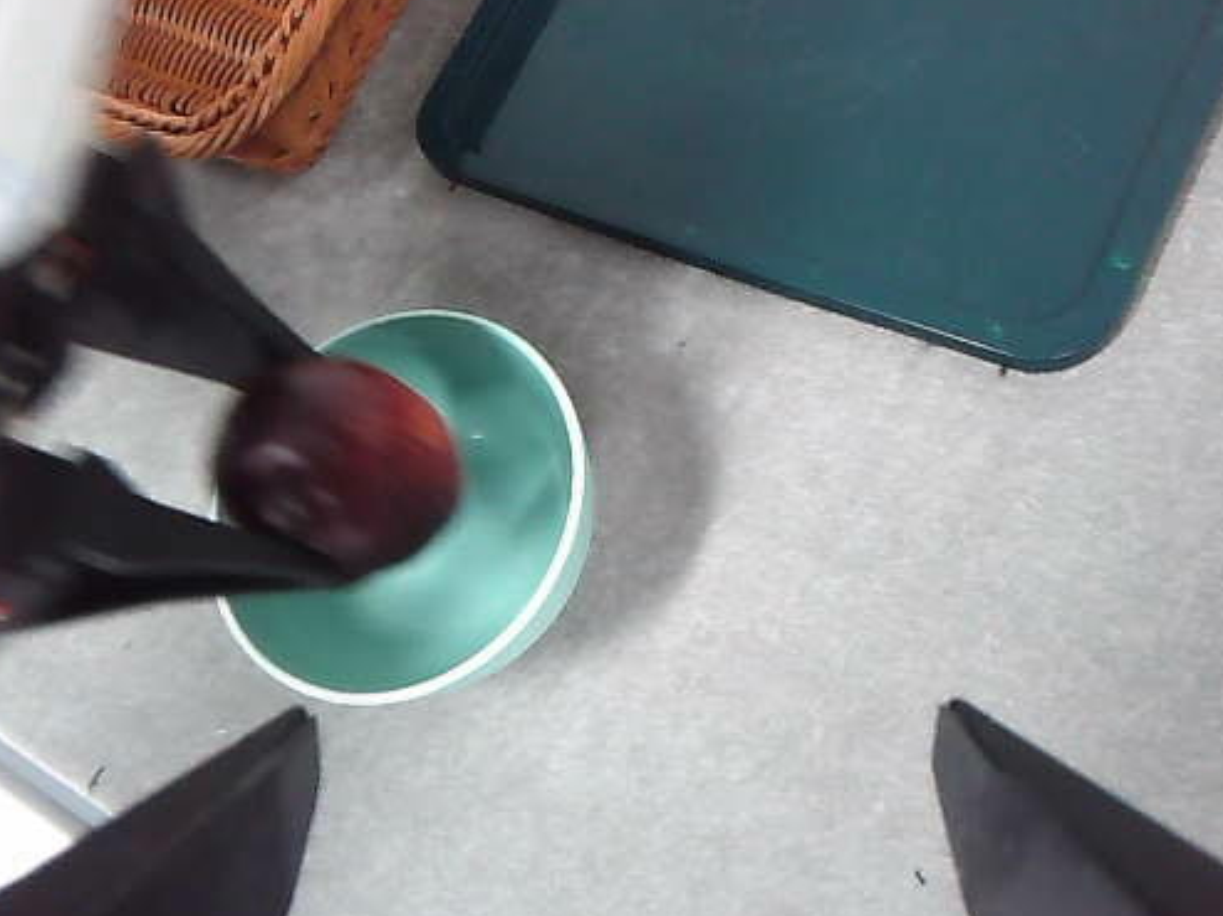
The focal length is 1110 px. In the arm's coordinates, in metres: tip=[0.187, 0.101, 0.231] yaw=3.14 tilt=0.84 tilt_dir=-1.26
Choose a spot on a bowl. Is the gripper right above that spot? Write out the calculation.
Bowl: pixel (521, 550)
Going straight down, the gripper lands at: (872, 880)
Offset right in the image ~ -0.103 m
Offset up in the image ~ 0.100 m
Image right, in the arm's axes = (cos(yaw), sin(yaw)) = (cos(3.14), sin(3.14)) = (-1.000, 0.002)
Image up, in the arm's axes = (-sin(yaw), cos(yaw)) = (-0.002, -1.000)
Move = offset right * image right + offset up * image up = -0.103 * (-1.000, 0.002) + 0.100 * (-0.002, -1.000) = (0.103, -0.100) m
Goal = tip + move = (0.187, 0.101) + (0.103, -0.100) = (0.290, 0.001) m
Distance to move = sqrt(0.103**2 + (-0.100)**2) = 0.144 m
Lined up (within 0.02 m)? 0.144 >= 0.02, so no
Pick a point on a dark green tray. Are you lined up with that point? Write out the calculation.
Dark green tray: pixel (852, 105)
Going straight down, the gripper lands at: (872, 880)
Offset right in the image ~ 0.016 m
Offset up in the image ~ 0.250 m
Image right, in the arm's axes = (cos(yaw), sin(yaw)) = (cos(3.14), sin(3.14)) = (-1.000, 0.002)
Image up, in the arm's axes = (-sin(yaw), cos(yaw)) = (-0.002, -1.000)
Move = offset right * image right + offset up * image up = 0.016 * (-1.000, 0.002) + 0.250 * (-0.002, -1.000) = (-0.017, -0.250) m
Goal = tip + move = (0.187, 0.101) + (-0.017, -0.250) = (0.170, -0.149) m
Distance to move = sqrt((-0.017)**2 + (-0.250)**2) = 0.251 m
Lined up (within 0.02 m)? 0.251 >= 0.02, so no
